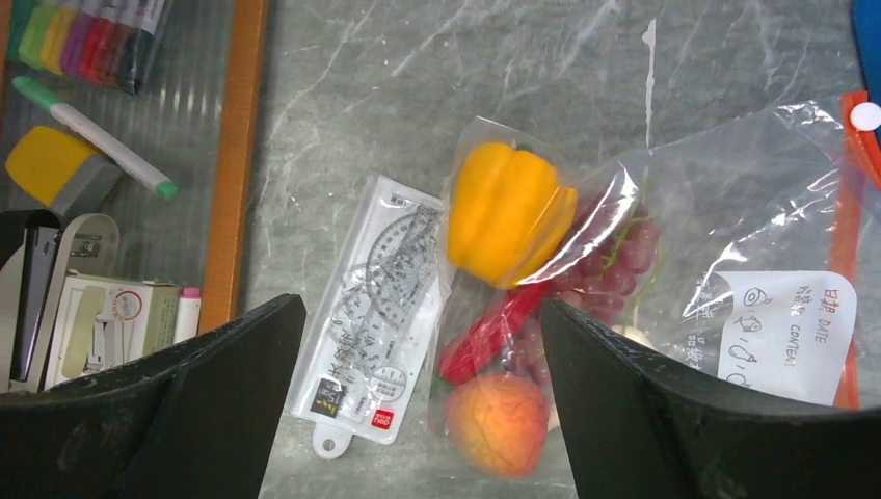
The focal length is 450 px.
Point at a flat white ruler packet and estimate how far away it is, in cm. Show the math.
Position in the image: (375, 313)
Opposite edges: (320, 305), (428, 344)
Size in pixels = √((428 − 320)² + (344 − 305)²) = 115 px
Real size ≈ 8.1 cm
Distance = focal length × real size / size in pixels = 450 × 8.1 / 115 = 31.7 cm
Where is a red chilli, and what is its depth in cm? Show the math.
Position in the image: (488, 333)
Opposite edges: (483, 316), (507, 341)
Size in pixels = √((507 − 483)² + (341 − 316)²) = 35 px
Real size ≈ 2.3 cm
Distance = focal length × real size / size in pixels = 450 × 2.3 / 35 = 29.6 cm
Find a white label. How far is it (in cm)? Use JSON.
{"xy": [793, 333], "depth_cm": 22.5}
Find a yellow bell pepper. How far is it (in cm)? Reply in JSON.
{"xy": [509, 208], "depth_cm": 25.3}
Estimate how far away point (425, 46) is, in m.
0.33
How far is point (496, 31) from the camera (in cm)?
33.1
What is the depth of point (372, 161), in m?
0.32
